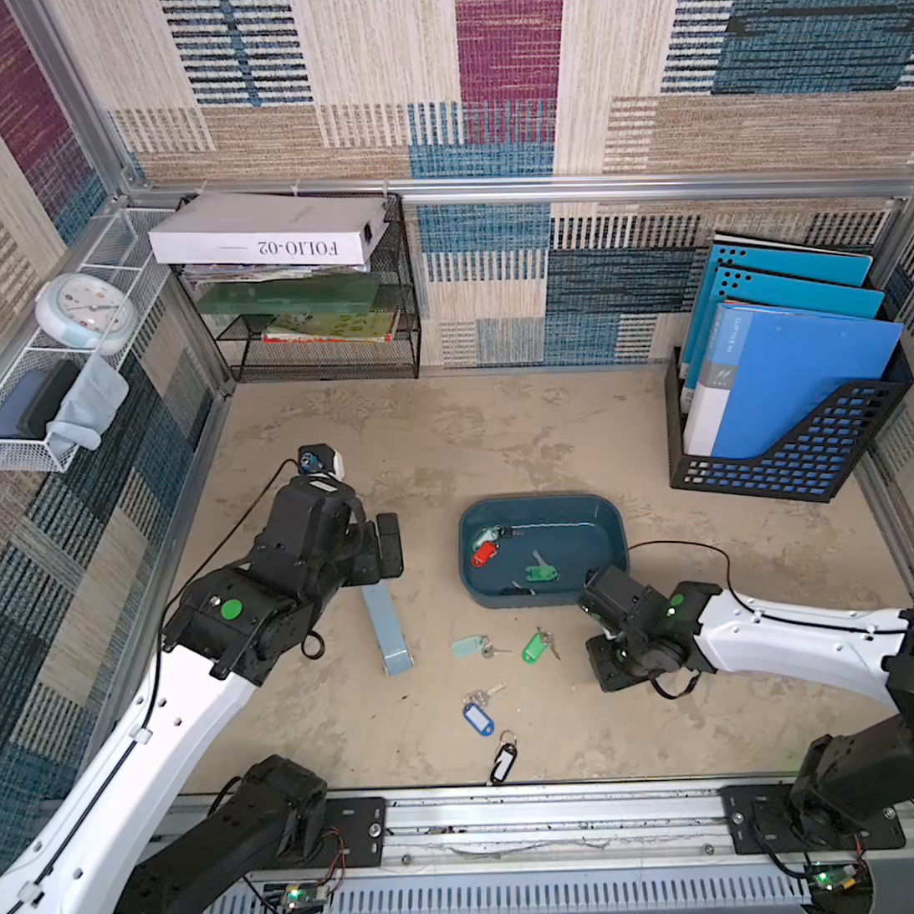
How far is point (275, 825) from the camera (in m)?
0.615
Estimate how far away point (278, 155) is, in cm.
92.6
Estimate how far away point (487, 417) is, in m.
1.167
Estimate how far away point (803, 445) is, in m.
0.938
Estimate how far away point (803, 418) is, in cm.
90.9
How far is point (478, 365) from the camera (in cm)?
126.7
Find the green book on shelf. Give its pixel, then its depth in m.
(348, 292), 1.046 m
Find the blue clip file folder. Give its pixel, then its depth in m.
(769, 370), 0.891 m
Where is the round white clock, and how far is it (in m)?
(85, 310), 0.763 m
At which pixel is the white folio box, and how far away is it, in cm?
(291, 227), 83.0 cm
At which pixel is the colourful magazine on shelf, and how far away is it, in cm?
(338, 325), 102.2 cm
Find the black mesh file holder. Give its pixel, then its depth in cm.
(809, 463), 97.4 cm
